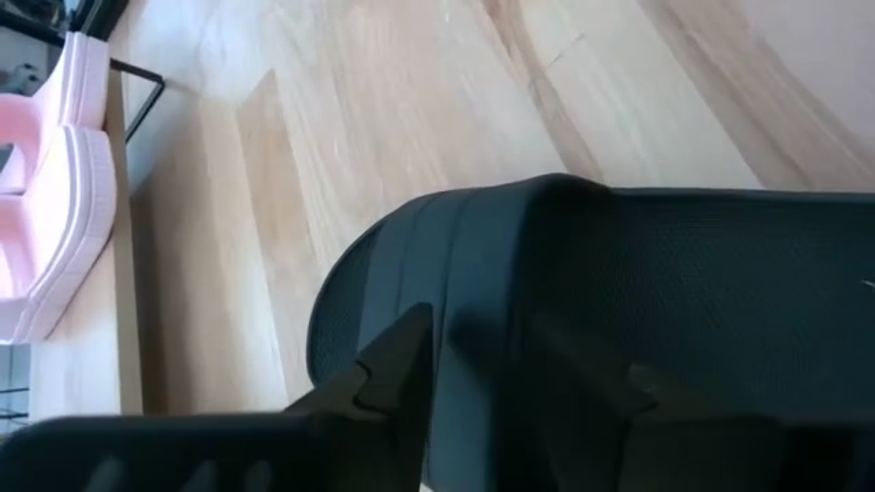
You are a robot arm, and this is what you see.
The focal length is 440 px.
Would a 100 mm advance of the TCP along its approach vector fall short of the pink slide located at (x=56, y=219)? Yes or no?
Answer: Yes.
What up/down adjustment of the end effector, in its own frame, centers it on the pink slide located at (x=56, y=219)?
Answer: Down by 28 mm.
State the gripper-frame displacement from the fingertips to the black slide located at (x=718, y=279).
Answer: Right by 63 mm, up by 9 mm and forward by 10 mm.
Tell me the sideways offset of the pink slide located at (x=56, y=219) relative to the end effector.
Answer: Left by 278 mm.
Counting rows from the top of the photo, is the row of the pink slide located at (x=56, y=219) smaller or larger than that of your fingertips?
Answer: Smaller.
